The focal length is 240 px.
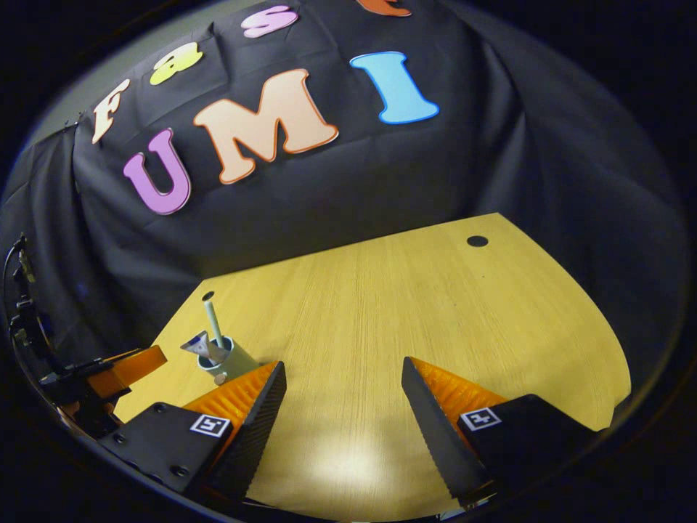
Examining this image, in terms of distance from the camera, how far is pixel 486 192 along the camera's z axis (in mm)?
597

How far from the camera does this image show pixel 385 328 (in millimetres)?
372

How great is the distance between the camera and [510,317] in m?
0.298

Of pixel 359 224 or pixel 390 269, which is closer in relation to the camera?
pixel 390 269

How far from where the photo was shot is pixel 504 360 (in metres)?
0.240

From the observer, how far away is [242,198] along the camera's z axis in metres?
0.622

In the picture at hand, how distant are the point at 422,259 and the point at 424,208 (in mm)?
213

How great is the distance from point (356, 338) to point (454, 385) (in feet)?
0.932

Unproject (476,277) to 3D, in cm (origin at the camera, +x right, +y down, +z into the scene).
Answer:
(25.1, 3.3, 40.7)

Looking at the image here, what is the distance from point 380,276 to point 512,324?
11.79 inches

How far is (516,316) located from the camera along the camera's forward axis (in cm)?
29.3

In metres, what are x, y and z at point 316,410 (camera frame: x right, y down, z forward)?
(-0.043, 0.239, 0.264)

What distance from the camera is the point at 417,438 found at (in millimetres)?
189

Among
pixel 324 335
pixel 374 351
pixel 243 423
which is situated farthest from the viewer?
pixel 324 335

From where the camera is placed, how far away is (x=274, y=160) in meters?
0.566

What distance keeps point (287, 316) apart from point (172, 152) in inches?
27.30

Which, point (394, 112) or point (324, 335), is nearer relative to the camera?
point (324, 335)

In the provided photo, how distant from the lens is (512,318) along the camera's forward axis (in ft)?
0.961

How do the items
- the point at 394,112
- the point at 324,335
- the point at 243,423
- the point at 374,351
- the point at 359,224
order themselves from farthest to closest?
the point at 359,224 → the point at 394,112 → the point at 324,335 → the point at 374,351 → the point at 243,423

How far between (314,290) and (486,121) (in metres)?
0.729

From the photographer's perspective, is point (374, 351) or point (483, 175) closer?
point (374, 351)

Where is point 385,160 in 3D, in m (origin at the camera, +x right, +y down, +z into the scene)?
(0.100, -0.308, 0.566)

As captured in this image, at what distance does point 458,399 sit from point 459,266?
409mm
